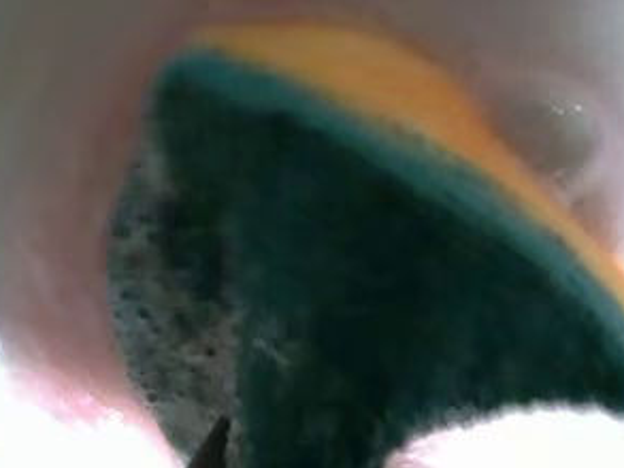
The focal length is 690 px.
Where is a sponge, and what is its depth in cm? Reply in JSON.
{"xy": [369, 294], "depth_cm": 7.6}
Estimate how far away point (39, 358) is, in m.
0.092
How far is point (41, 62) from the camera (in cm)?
8.1
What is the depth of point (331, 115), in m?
0.077
